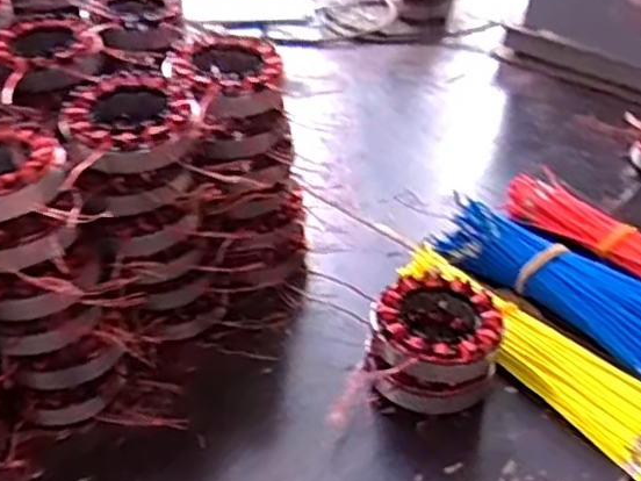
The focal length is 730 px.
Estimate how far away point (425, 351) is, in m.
0.490
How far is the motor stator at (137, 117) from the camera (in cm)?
49.6
